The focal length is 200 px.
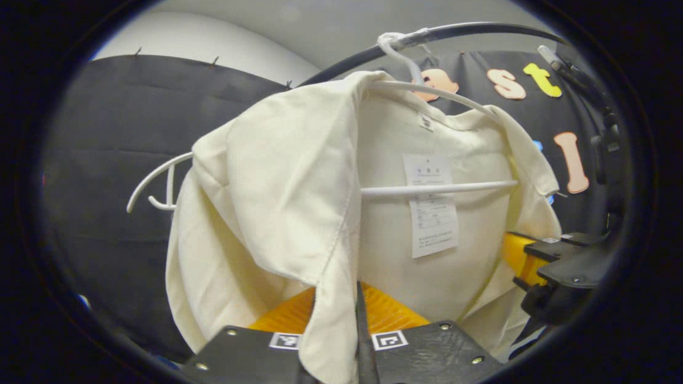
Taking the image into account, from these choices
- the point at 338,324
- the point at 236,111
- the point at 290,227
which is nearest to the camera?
the point at 338,324

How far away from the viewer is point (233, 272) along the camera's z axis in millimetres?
100

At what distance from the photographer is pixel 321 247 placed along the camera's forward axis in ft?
0.276

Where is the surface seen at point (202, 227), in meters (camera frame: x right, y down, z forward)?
(-0.086, 0.026, 0.099)

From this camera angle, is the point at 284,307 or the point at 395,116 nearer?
the point at 284,307

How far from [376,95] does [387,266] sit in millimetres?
157

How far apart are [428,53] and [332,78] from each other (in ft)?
3.548

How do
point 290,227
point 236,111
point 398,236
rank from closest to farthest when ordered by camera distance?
point 290,227 < point 398,236 < point 236,111

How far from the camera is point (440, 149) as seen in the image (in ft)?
0.530

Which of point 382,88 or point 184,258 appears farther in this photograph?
point 382,88

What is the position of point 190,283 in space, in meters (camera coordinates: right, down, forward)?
(-0.093, 0.066, 0.083)

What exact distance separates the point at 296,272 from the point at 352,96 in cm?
11.6

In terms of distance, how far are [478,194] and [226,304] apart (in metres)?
0.227

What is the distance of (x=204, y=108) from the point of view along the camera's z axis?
0.757 m

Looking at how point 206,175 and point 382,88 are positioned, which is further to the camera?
point 382,88

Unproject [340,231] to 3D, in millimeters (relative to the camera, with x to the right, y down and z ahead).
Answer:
(0, 21, 91)

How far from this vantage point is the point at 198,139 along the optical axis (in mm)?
717

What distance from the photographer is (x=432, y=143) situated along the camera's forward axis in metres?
0.161

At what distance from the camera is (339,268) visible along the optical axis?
0.082m

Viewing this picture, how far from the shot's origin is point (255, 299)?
10.2cm

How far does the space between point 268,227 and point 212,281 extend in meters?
0.062

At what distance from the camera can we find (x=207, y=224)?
0.102 metres

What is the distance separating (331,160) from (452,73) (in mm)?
1073
